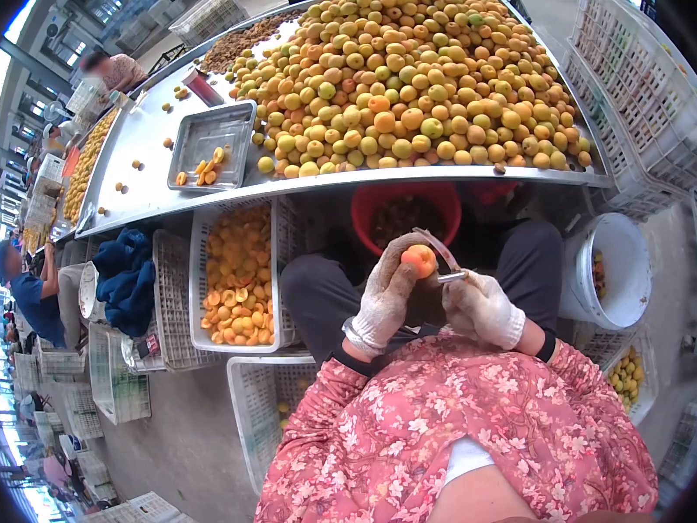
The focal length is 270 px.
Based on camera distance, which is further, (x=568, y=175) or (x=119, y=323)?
(x=119, y=323)

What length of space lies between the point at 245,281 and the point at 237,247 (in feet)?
0.44

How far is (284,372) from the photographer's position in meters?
0.93

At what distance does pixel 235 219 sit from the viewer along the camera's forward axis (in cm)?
90.7

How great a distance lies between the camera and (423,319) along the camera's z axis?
1.505ft

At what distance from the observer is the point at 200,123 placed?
26.81 inches

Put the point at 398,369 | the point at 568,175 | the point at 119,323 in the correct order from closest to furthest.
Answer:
1. the point at 398,369
2. the point at 568,175
3. the point at 119,323

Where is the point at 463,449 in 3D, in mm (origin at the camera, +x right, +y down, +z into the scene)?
(105, 170, 181)

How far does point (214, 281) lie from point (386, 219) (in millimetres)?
618

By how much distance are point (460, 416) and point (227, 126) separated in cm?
84.0

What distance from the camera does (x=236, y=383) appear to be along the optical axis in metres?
0.69

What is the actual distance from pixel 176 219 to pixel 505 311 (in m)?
1.19

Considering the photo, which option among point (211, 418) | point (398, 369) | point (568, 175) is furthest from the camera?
point (211, 418)

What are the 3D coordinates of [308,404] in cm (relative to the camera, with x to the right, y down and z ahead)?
(-5.4, 19.8, 32.8)

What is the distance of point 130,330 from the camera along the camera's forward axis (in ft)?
2.30

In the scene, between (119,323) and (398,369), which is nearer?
(398,369)

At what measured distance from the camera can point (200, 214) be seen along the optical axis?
85.1 centimetres

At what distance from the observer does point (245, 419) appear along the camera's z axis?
26.49 inches

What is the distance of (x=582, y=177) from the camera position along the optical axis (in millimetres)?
402

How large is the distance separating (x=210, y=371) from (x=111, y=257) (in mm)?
660

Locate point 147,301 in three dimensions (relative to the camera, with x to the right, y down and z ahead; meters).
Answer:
(-0.672, 0.134, 0.700)

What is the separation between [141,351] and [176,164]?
0.65 m
